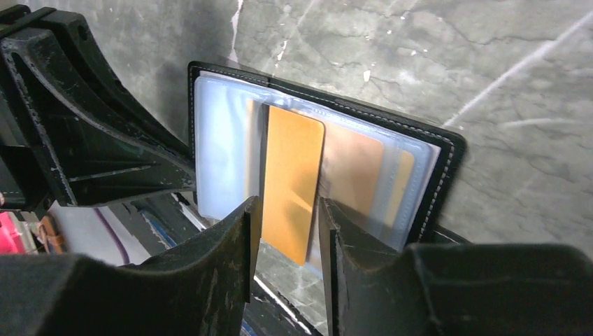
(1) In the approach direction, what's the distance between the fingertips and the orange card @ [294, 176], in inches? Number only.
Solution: 0.8
